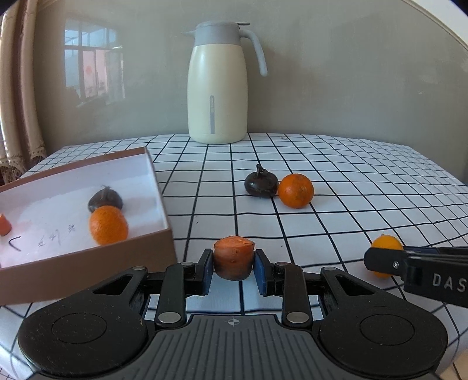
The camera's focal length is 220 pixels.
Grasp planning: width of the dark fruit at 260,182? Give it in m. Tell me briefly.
Best guess: 0.041 m.

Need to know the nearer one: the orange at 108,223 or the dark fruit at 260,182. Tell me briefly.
The orange is in front.

